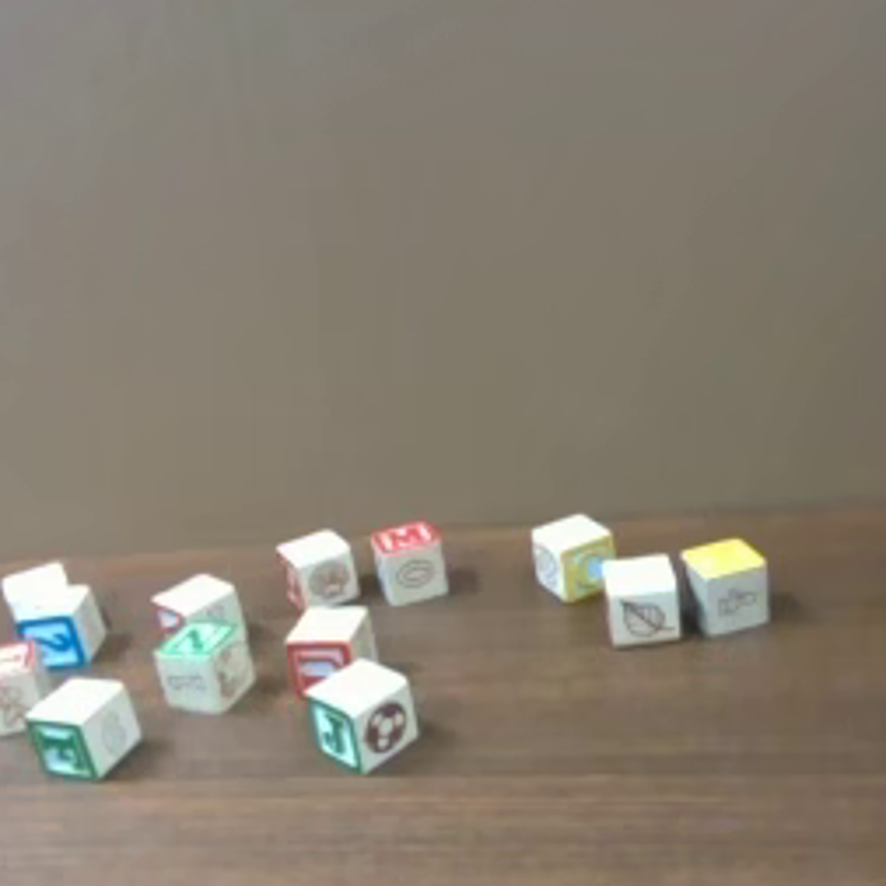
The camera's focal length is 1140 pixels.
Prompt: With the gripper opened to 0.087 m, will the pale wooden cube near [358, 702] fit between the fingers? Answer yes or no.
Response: Yes

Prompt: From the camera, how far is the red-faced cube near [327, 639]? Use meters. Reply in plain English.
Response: The photo places the red-faced cube near [327, 639] at a depth of 0.489 m.

